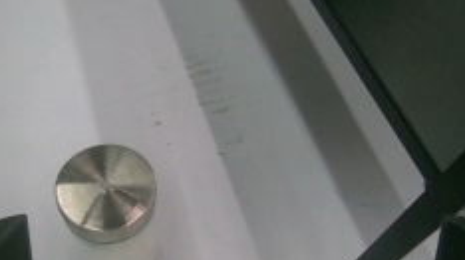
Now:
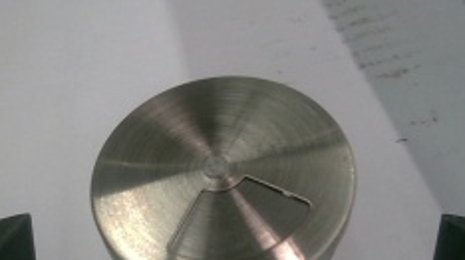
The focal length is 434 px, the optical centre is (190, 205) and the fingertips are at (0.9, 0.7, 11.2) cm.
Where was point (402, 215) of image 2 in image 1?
[216, 199]
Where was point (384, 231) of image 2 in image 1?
[206, 208]
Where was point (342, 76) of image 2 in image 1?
[190, 110]
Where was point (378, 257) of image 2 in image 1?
[202, 222]
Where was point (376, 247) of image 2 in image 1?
[201, 217]
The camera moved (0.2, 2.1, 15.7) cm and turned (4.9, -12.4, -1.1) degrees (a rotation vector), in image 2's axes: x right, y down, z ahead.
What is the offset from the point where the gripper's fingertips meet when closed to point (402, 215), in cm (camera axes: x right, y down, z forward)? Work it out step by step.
Match in image 1: (216, 199)
Lens distortion: small
Corrected for the turn = (216, 199) rotated by (-4.9, 12.4, 1.1) degrees = (313, 238)
Disparity in x = 313 − 402 = -89 px
Pixels from centre = 313 − 190 = 123 px
Depth = (focal length × move right − pixels from centre × move ahead) / disparity = (434 × 0.2 − 123 × 15.7) / (-89) = (86.8 − 1931.1) / (-89) = -1844.3 / (-89) = 20.7 cm
Right of the camera = (x − centre x) × depth / focal length = (402 − 190) × 20.7 / 434 = 10.1 cm
Down from the camera = (y − centre y) × depth / focal length = (215 − 205) × 20.7 / 434 = 0.5 cm
From the fingertips = (right, down, depth) − fingertips = (10.1, 0.5, 20.7) − (0.9, 0.7, 11.2) = (9.2, -0.2, 9.5) cm
Would the fingertips close on that exact spot? no
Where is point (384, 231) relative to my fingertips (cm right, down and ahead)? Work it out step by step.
Match in image 1: (206, 208)
Lens distortion: small
Corrected for the turn = (206, 208) rotated by (-4.9, 12.4, 1.1) degrees = (302, 247)
Disparity in x = 302 − 384 = -82 px
Pixels from centre = 302 − 190 = 112 px
Depth = (focal length × move right − pixels from centre × move ahead) / disparity = (434 × 0.2 − 112 × 15.7) / (-82) = (86.8 − 1758.4) / (-82) = -1671.6 / (-82) = 20.4 cm
Right of the camera = (x − centre x) × depth / focal length = (384 − 190) × 20.4 / 434 = 9.1 cm
Down from the camera = (y − centre y) × depth / focal length = (231 − 205) × 20.4 / 434 = 1.2 cm
From the fingertips = (right, down, depth) − fingertips = (9.1, 1.2, 20.4) − (0.9, 0.7, 11.2) = (8.2, 0.5, 9.2) cm
Would the fingertips close on that exact spot? no
